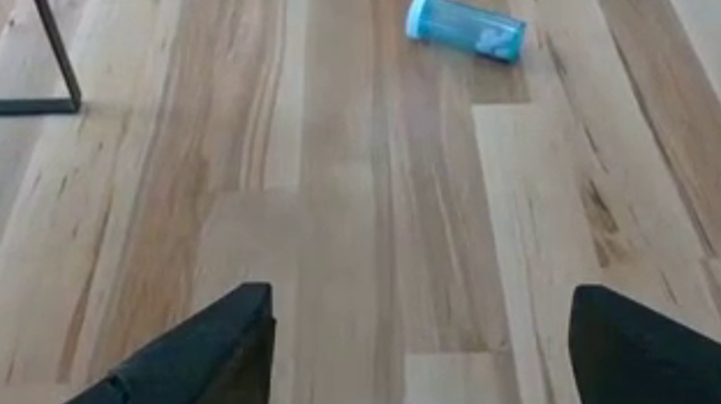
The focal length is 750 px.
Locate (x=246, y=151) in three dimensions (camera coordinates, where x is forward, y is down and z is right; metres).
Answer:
(0.372, -0.025, -0.057)

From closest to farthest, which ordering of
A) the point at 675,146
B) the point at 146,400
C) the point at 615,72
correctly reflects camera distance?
1. the point at 146,400
2. the point at 675,146
3. the point at 615,72

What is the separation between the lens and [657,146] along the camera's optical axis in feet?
1.216

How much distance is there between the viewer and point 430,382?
0.292 meters

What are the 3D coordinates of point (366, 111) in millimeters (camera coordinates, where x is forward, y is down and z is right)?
(389, -47, 3)

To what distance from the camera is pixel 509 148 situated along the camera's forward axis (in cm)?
37.1

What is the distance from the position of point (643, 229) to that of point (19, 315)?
0.898 feet

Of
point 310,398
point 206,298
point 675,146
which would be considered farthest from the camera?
point 675,146

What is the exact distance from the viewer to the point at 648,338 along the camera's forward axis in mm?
86

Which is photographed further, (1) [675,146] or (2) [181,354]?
(1) [675,146]

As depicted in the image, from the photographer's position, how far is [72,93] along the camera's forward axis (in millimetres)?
384

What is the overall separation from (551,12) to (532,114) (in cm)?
9.0

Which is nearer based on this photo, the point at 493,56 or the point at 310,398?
the point at 310,398

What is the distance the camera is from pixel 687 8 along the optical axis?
44.3 centimetres

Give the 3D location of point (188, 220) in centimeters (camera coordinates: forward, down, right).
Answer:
(34.4, 0.8, -7.9)

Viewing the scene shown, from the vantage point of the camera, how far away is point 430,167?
1.192 ft

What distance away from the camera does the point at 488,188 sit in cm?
35.4

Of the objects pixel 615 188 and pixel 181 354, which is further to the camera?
pixel 615 188

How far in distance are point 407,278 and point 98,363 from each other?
131 millimetres

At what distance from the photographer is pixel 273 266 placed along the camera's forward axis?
0.327 meters

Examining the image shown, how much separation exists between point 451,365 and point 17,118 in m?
0.257

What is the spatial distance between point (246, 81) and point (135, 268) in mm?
127
